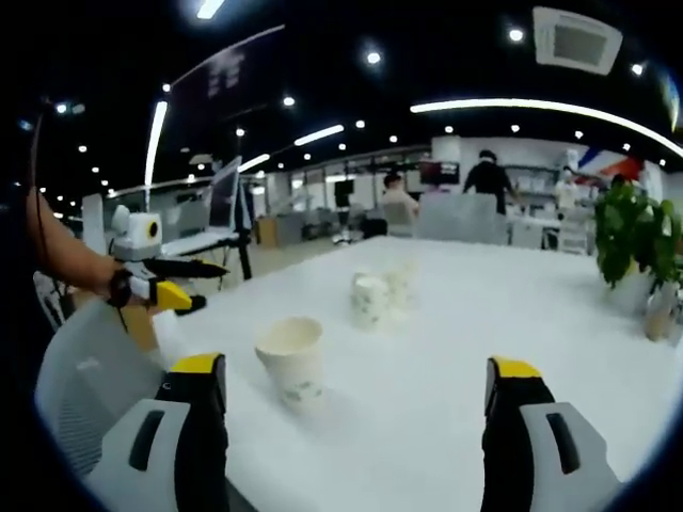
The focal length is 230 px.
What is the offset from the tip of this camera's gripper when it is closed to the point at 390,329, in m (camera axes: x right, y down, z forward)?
(0.054, 0.066, 0.250)

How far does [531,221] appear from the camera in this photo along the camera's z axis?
2.084 metres

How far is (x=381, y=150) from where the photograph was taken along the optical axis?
529.4 centimetres

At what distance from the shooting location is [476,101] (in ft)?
7.778

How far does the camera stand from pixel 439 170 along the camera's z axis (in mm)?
2788

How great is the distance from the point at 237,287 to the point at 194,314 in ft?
0.614

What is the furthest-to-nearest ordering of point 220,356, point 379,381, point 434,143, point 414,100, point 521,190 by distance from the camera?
point 434,143
point 521,190
point 414,100
point 379,381
point 220,356

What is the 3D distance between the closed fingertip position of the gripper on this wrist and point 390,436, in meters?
0.131

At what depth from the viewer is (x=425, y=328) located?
369 mm

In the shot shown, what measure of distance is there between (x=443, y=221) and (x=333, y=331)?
96.8 centimetres

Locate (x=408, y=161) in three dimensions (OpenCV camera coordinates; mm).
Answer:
(1393, -2439, 5173)

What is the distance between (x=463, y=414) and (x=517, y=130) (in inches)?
214.55

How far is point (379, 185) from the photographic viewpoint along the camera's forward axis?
5.543 meters

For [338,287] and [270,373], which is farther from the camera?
[338,287]

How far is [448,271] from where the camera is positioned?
65.1cm

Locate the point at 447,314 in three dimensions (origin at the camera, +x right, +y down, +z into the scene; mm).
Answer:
(185, 107, 404)

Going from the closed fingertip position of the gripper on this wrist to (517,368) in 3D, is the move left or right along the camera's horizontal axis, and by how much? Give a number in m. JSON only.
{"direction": "right", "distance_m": 0.066}

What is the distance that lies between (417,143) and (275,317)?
563.9cm

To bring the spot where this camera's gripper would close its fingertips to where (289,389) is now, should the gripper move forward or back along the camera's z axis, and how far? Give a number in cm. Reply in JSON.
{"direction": "forward", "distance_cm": 7.0}

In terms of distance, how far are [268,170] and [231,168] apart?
17.667 ft

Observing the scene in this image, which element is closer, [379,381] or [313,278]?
[379,381]

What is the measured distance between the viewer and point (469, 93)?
2.538 meters

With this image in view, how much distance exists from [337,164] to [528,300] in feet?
18.451

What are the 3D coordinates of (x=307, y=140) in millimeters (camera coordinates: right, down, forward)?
(-999, -2675, 4526)

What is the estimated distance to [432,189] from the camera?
2901 mm

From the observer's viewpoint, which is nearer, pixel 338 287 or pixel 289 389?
pixel 289 389

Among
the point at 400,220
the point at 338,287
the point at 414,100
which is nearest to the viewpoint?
the point at 338,287
